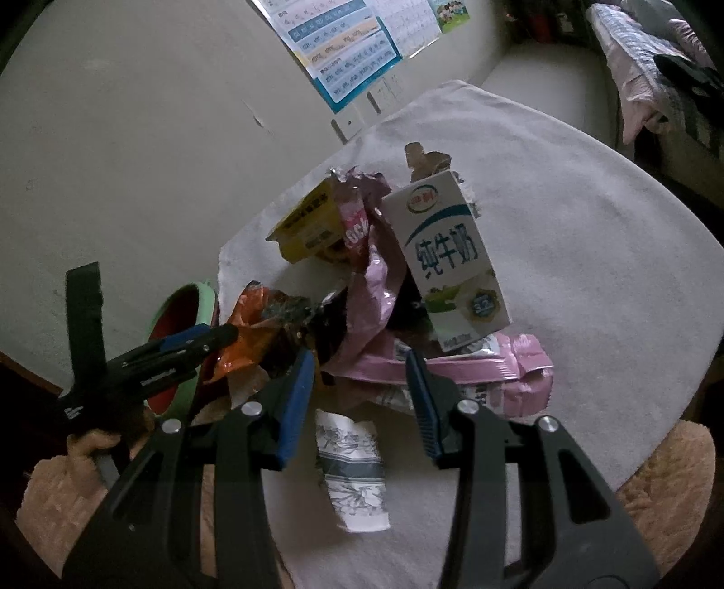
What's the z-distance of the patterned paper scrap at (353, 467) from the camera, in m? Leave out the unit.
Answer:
0.151
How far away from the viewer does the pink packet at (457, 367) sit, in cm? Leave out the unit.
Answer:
14.7
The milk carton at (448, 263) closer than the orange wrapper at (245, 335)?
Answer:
yes
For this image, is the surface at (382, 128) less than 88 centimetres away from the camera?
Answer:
yes
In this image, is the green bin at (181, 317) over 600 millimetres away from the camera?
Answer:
no
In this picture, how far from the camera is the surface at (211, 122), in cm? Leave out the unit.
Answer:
45.7
